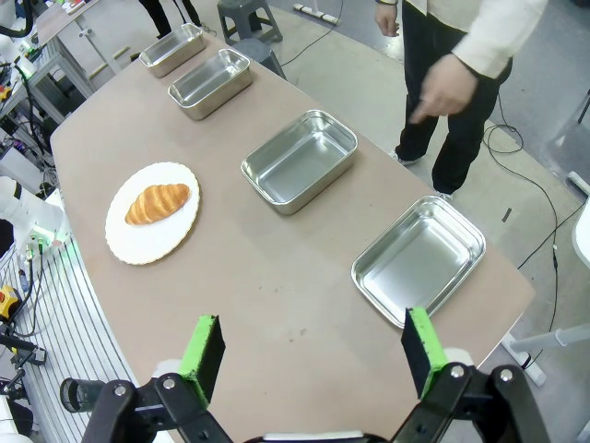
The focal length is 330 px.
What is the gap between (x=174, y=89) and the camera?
2.307ft

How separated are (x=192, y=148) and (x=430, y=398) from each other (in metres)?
0.673

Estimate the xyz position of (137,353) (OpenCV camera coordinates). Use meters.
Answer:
(-0.271, 0.216, 0.504)

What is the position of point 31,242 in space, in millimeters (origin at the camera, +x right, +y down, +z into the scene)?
(-784, 42, 773)

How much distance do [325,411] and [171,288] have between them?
1.060ft

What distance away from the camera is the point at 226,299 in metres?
0.516

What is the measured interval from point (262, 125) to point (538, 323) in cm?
128.3

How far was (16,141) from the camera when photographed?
169.4cm

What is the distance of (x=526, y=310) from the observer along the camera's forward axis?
1107 millimetres

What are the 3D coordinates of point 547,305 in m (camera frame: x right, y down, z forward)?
(1.046, 0.323, 1.085)

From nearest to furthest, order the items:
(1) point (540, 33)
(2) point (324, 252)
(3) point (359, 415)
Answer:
(3) point (359, 415), (2) point (324, 252), (1) point (540, 33)

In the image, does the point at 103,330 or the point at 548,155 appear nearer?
the point at 103,330

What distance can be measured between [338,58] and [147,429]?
82.22 inches

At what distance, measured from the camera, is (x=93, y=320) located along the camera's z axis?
71.4 centimetres

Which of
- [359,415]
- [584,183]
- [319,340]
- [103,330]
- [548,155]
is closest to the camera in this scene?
[359,415]

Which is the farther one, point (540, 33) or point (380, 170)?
point (540, 33)

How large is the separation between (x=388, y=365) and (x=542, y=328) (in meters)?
1.095

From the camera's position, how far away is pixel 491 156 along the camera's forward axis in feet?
4.706

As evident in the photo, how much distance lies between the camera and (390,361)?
0.433 m

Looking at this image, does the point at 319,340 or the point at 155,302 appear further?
the point at 155,302

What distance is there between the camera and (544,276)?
1140 millimetres

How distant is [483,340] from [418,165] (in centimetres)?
120.0

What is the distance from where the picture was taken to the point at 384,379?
0.423 metres
